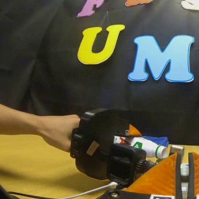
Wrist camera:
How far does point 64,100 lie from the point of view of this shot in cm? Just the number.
104.6
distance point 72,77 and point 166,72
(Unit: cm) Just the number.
61.9
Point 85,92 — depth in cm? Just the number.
95.4
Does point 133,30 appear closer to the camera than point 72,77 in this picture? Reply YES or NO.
YES
